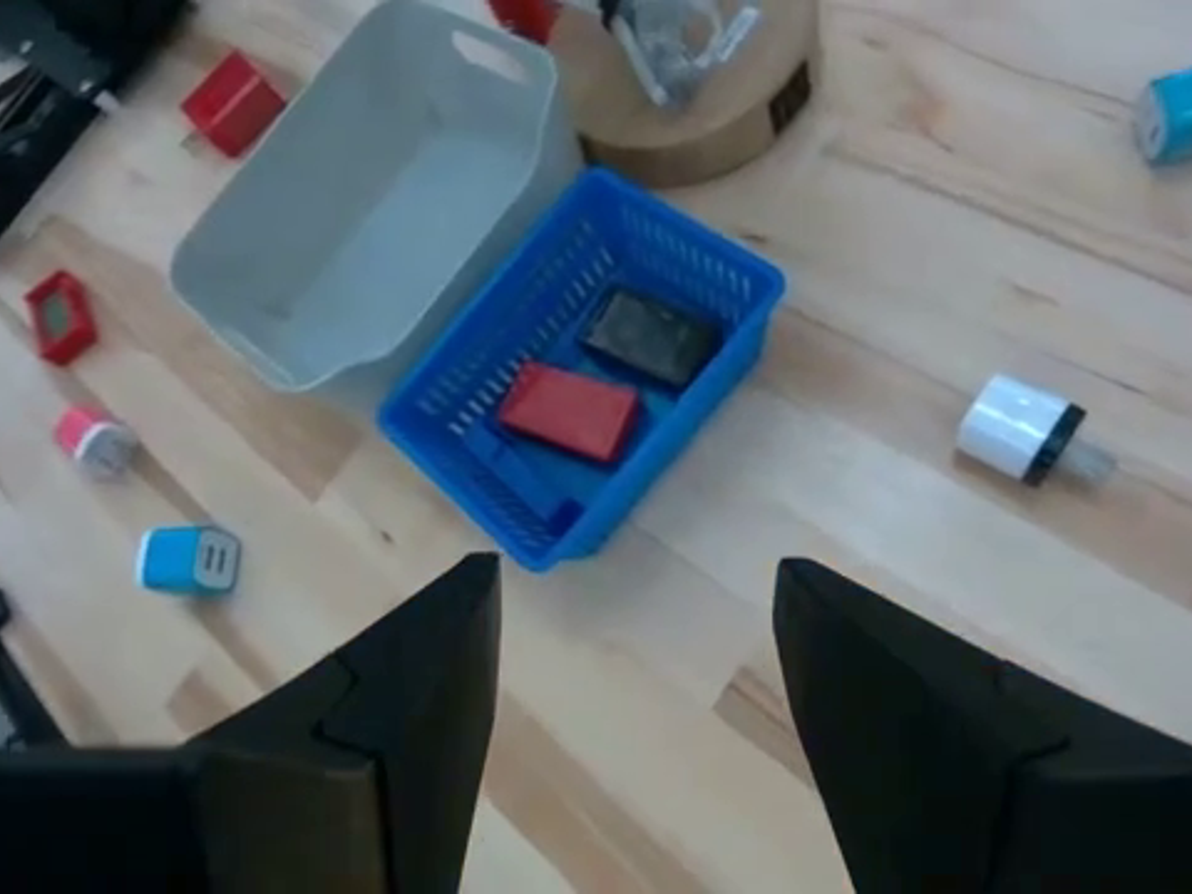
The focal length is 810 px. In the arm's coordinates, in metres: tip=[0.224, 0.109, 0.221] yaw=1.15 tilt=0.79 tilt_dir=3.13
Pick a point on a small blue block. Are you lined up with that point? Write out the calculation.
Small blue block: at (185, 555)
Going straight down, the gripper lands at: (818, 691)
Gap right in the image ≈ -0.299 m
Gap up in the image ≈ 0.070 m
Image right, in the arm's axes = (cos(yaw), sin(yaw)) = (cos(1.15), sin(1.15)) = (0.408, 0.913)
Image up, in the arm's axes = (-sin(yaw), cos(yaw)) = (-0.913, 0.408)
Move = gap right · image right + gap up · image up = -0.299 · (0.408, 0.913) + 0.070 · (-0.913, 0.408) = (-0.186, -0.244) m
Goal = tip + move = (0.224, 0.109) + (-0.186, -0.244) = (0.038, -0.135) m
Length of the move = √((-0.186)² + (-0.244)²) = 0.307 m
Lined up (within 0.02 m)? 0.307 ≥ 0.02, so no
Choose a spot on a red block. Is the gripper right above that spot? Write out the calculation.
Red block: at (567, 408)
Going straight down, the gripper lands at: (818, 691)
Gap right in the image ≈ -0.097 m
Gap up in the image ≈ 0.125 m
Image right, in the arm's axes = (cos(yaw), sin(yaw)) = (cos(1.15), sin(1.15)) = (0.408, 0.913)
Image up, in the arm's axes = (-sin(yaw), cos(yaw)) = (-0.913, 0.408)
Move = gap right · image right + gap up · image up = -0.097 · (0.408, 0.913) + 0.125 · (-0.913, 0.408) = (-0.154, -0.038) m
Goal = tip + move = (0.224, 0.109) + (-0.154, -0.038) = (0.070, 0.071) m
Length of the move = √((-0.154)² + (-0.038)²) = 0.159 m
Lined up (within 0.02 m)? 0.159 ≥ 0.02, so no
